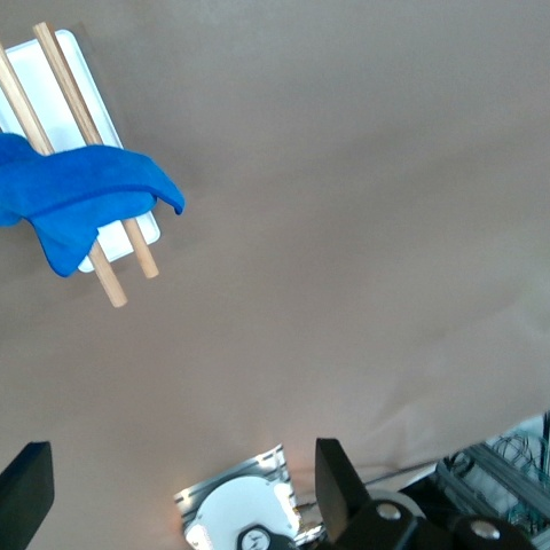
forward gap from the jaw tips along the approach axis to the royal-blue towel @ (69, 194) = 7.5 inches
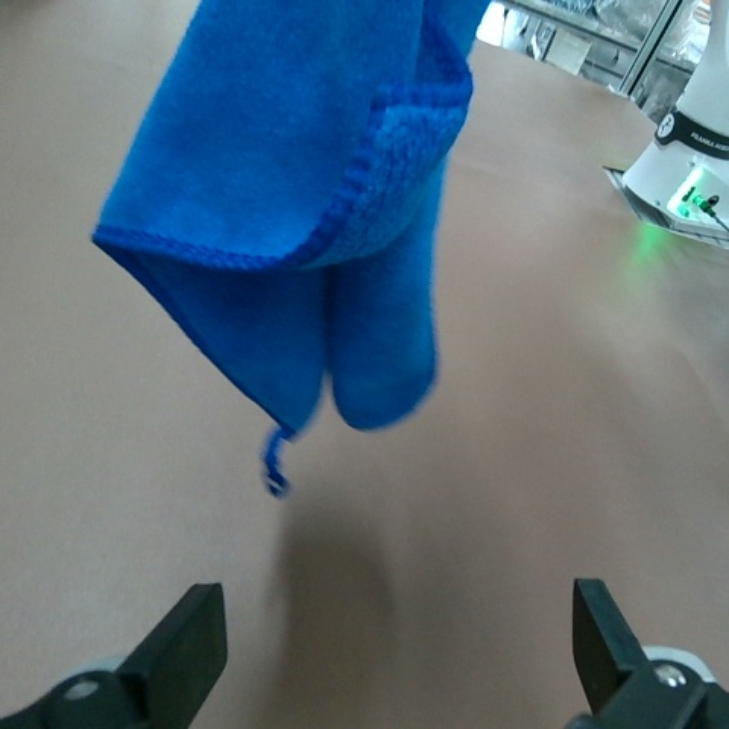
forward gap from the jaw tips along the approach axis to the towel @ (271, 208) = 1.1 inches
